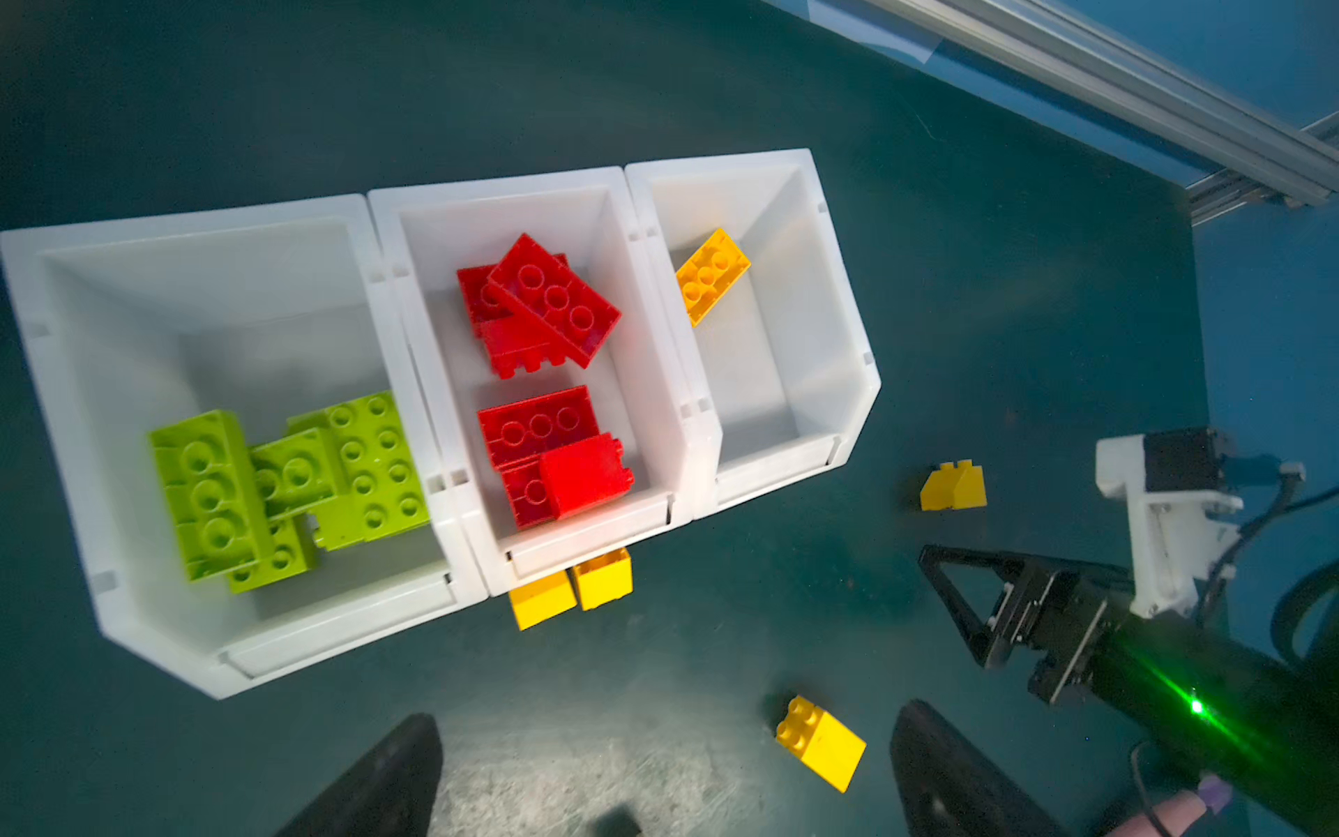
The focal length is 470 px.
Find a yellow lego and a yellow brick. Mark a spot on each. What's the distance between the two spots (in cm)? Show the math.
Yellow lego: pixel (820, 742), depth: about 29.3 cm
Yellow brick: pixel (602, 577), depth: about 26.6 cm
Offset across the image: about 16.8 cm
Depth offset = 29.3 - 26.6 = 2.7 cm
Straight-line distance = sqrt(offset across the image^2 + depth offset^2) = sqrt(16.8^2 + 2.7^2) = 17.0 cm
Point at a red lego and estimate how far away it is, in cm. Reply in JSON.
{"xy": [537, 286], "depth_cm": 25.0}
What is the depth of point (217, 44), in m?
0.261
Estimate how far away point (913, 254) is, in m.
0.400
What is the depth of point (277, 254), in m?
0.209
